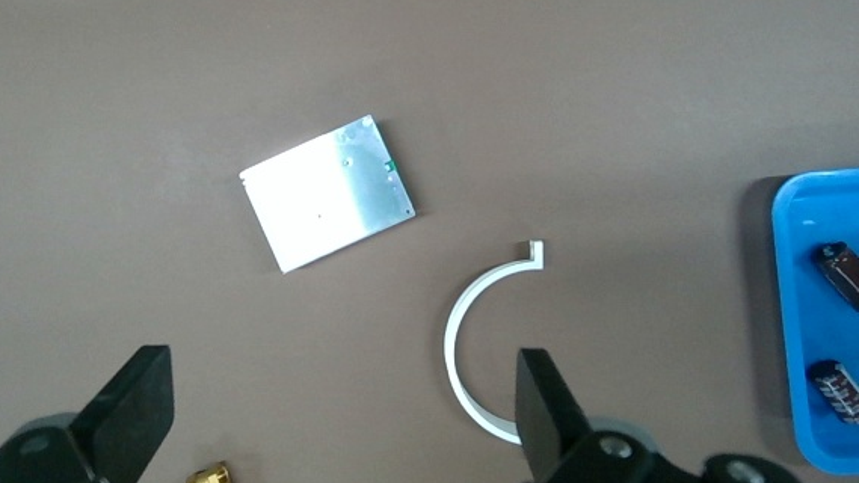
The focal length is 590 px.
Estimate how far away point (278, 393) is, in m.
0.554
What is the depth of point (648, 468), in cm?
9.9
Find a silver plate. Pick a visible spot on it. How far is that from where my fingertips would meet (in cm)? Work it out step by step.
Where the fingertips would meet: pixel (344, 380), depth ≈ 16.4 cm
Silver plate: pixel (326, 193), depth ≈ 52.1 cm
Ahead = object depth - fingertip depth = 52.1 - 16.4 = 35.7 cm
Right of the fingertips ≈ -3.7 cm
Down from the fingertips ≈ -3.1 cm
Distance = √(ahead² + right² + down²) = √(35.7² + (-3.7)² + (-3.1)²) = 36.0 cm
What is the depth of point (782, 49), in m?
0.547
